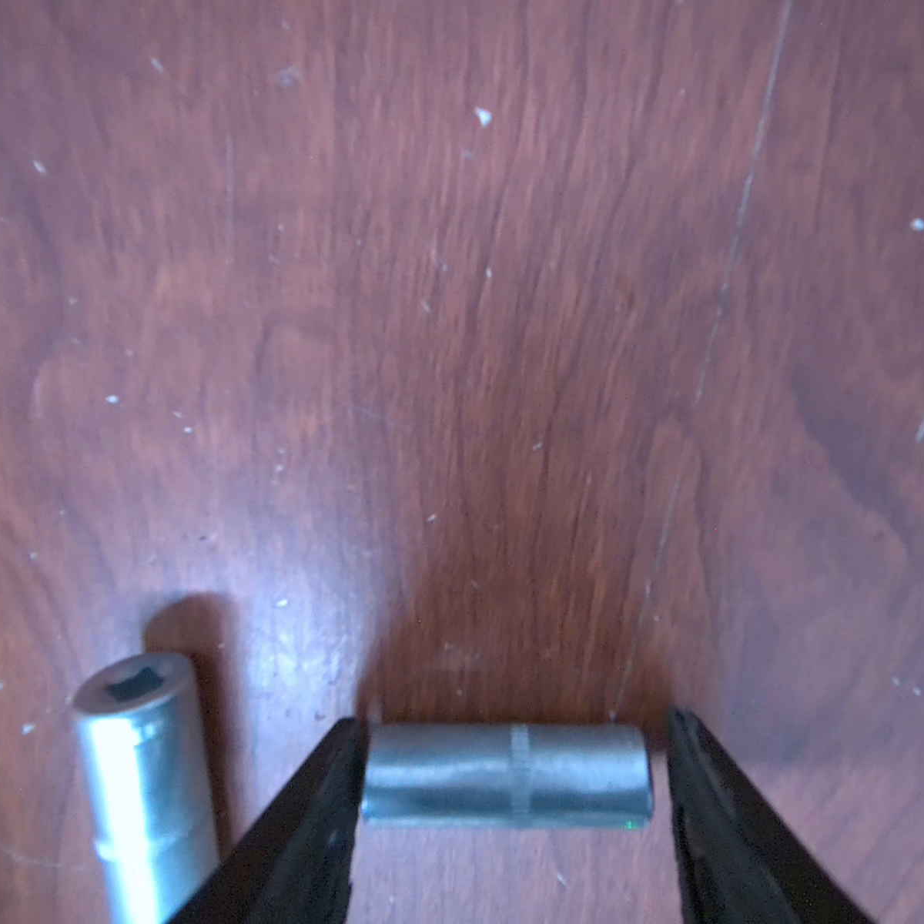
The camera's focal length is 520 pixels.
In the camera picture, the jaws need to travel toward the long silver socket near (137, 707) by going up.
